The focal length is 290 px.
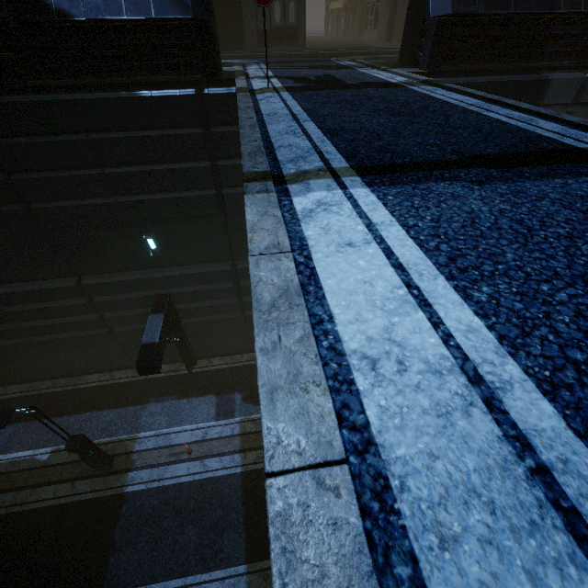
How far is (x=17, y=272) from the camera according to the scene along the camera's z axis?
1094 cm

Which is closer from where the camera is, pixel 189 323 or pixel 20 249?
pixel 20 249

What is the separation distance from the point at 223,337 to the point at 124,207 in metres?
7.70

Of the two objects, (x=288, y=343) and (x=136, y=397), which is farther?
(x=136, y=397)

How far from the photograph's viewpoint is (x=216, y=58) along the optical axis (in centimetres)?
792

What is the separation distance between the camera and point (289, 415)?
1100mm

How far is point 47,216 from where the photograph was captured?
9.55 metres

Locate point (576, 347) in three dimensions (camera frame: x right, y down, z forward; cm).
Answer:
(128, 24, 133)

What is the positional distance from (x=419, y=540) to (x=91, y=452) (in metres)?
14.2

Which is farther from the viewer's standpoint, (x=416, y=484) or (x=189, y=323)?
(x=189, y=323)

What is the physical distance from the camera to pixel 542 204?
2373 millimetres

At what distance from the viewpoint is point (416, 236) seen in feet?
6.70

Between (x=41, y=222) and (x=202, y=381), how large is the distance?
9.26 meters

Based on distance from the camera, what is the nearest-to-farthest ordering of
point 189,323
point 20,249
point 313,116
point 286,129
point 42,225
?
point 286,129
point 313,116
point 42,225
point 20,249
point 189,323

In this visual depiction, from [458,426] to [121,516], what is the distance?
14157 mm

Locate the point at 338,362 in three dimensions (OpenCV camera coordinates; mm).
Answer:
(201, 309, 1327)

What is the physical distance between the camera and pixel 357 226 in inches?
84.9

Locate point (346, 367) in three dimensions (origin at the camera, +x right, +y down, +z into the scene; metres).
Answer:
(0.23, 0.33, 1.31)

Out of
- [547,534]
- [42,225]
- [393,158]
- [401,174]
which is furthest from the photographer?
[42,225]

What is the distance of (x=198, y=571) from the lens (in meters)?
9.66

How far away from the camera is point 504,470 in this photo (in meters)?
0.97

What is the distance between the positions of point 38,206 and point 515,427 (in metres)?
12.6

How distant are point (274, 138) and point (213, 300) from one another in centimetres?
1021
